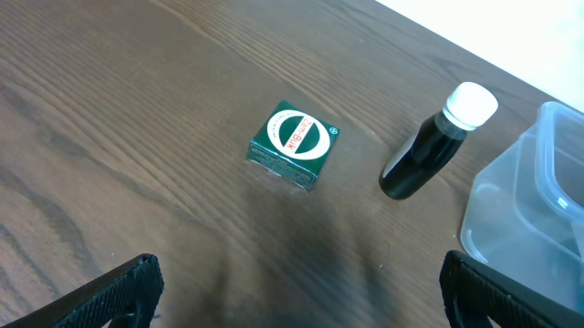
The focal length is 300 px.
Query: From this photo, how wide is the dark bottle? Roughly is fine.
Result: 33 millimetres
Query: From this photo, how wide is the white cap? Roughly is fine.
Result: 30 millimetres
